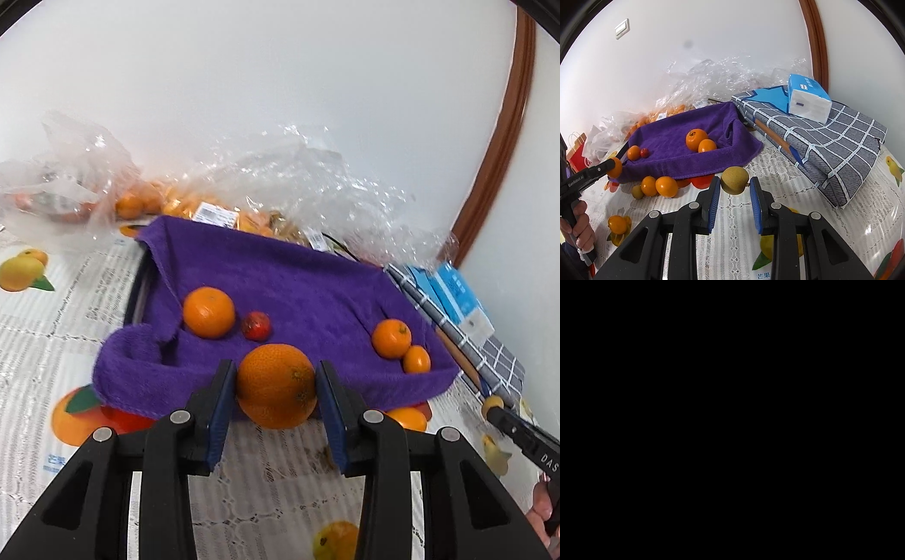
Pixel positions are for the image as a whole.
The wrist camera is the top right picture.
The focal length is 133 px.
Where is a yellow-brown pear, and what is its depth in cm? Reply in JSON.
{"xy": [734, 180], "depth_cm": 11.2}
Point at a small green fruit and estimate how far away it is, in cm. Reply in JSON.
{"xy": [638, 192], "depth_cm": 17.3}
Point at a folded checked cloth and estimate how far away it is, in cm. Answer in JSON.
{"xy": [829, 138], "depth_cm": 18.1}
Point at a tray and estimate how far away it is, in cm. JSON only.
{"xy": [681, 133], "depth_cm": 32.1}
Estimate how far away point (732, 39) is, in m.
0.372
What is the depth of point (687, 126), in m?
0.346
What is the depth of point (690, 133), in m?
0.230
